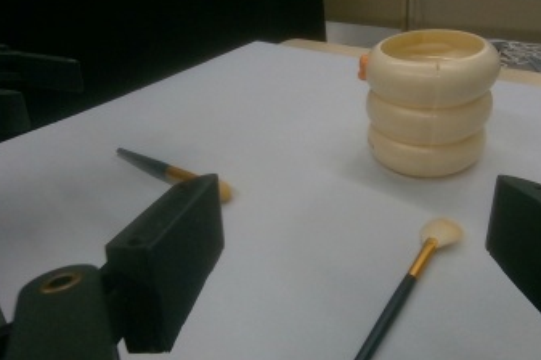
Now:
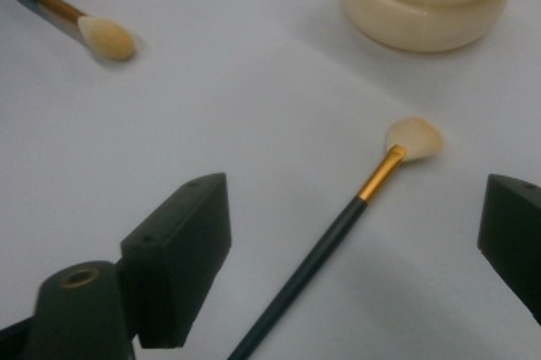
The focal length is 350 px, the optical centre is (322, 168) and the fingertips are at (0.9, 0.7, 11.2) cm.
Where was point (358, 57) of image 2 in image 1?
[389, 185]
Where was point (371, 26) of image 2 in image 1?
[396, 163]
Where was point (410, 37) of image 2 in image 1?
[424, 167]
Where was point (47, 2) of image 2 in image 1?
[172, 172]
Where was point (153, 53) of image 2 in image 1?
[244, 197]
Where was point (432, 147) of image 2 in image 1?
[456, 236]
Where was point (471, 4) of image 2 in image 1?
[461, 141]
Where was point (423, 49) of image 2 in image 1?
[435, 174]
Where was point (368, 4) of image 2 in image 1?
[391, 149]
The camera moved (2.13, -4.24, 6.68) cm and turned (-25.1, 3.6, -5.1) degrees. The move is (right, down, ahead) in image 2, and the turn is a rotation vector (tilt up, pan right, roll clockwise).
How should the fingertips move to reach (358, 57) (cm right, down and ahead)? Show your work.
In image 1: (389, 185)
Lens distortion: small
Without the rotation = (389, 185) rotated by (25.1, -3.6, 5.1) degrees = (376, 31)
Shift in y = 31 - 57 = -26 px
Pixels from centre = 31 - 168 = -137 px
Depth = (focal length × move down - pixels from centre × move ahead) / shift = (350 × (-4.24) - (-137) × 6.68) / (-26) = (-1484 - (-915.16)) / (-26) = -568.84 / (-26) = 21.9 cm
Right of the camera = (x - centre x) × depth / focal length = (358 - 322) × 21.9 / 350 = 2.3 cm
Down from the camera = (y - centre y) × depth / focal length = (57 - 168) × 21.9 / 350 = -6.9 cm
Offset = (right, down, depth) - fingertips = (2.3, -6.9, 21.9) - (0.9, 0.7, 11.2) = (1.4, -7.6, 10.7) cm
Between the fingers? no
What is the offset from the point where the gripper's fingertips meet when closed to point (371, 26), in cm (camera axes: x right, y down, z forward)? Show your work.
In image 1: (396, 163)
Lens distortion: small
Without the rotation = (396, 163) rotated by (25.1, -3.6, 5.1) degrees = (387, 6)
Shift in y = 6 - 26 = -20 px
Pixels from centre = 6 - 168 = -162 px
Depth = (focal length × move down - pixels from centre × move ahead) / shift = (350 × (-4.24) - (-162) × 6.68) / (-20) = (-1484 - (-1082.16)) / (-20) = -401.84 / (-20) = 20.1 cm
Right of the camera = (x - centre x) × depth / focal length = (371 - 322) × 20.1 / 350 = 2.8 cm
Down from the camera = (y - centre y) × depth / focal length = (26 - 168) × 20.1 / 350 = -8.2 cm
Offset = (right, down, depth) - fingertips = (2.8, -8.2, 20.1) - (0.9, 0.7, 11.2) = (1.9, -8.9, 8.9) cm
Between the fingers? no
